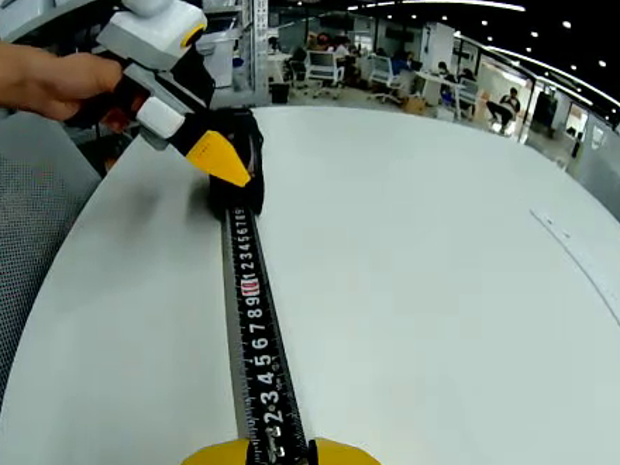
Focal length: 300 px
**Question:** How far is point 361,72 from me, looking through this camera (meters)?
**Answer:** Approx. 4.455 metres

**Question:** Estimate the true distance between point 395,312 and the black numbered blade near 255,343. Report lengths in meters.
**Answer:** Approx. 0.093 metres

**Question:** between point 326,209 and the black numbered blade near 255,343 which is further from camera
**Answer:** Point 326,209

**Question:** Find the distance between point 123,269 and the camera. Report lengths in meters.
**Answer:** Approx. 0.187 metres

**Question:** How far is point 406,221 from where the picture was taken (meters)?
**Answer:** Approx. 0.264 metres

